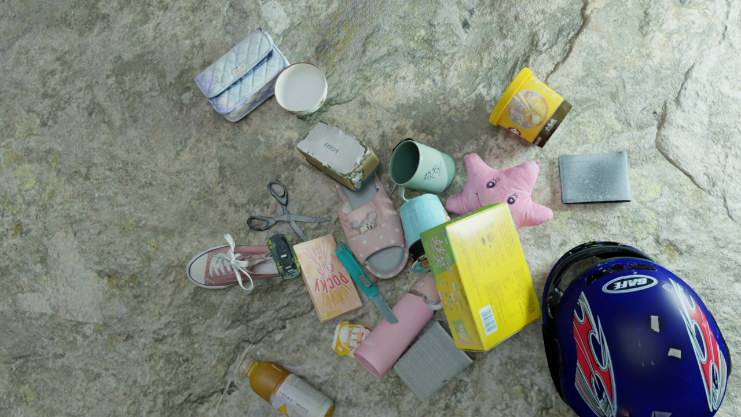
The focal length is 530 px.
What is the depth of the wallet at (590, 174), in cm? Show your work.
Edge pixels: (560, 177), (629, 177)
Real span ≈ 12.7 cm
Apparent span = 629 - 560 = 69 px
Depth = focal length * real span / apparent span = 530 * 12.7 / 69 = 97.6 cm
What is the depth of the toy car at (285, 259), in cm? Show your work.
Edge pixels: (275, 234), (293, 278)
Real span ≈ 9.0 cm
Apparent span = sqrt((293 - 275)^2 + (278 - 234)^2) = 48 px
Depth = focal length * real span / apparent span = 530 * 9.0 / 48 = 99.4 cm
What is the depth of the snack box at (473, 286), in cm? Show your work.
Edge pixels: (461, 216), (502, 341)
Real span ≈ 22.1 cm
Apparent span = sqrt((502 - 461)^2 + (341 - 216)^2) = 132 px
Depth = focal length * real span / apparent span = 530 * 22.1 / 132 = 88.7 cm
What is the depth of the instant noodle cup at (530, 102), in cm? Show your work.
Edge pixels: (531, 70), (491, 124)
Real span ≈ 12.5 cm
Apparent span = sqrt((531 - 491)^2 + (124 - 70)^2) = 67 px
Depth = focal length * real span / apparent span = 530 * 12.5 / 67 = 98.9 cm
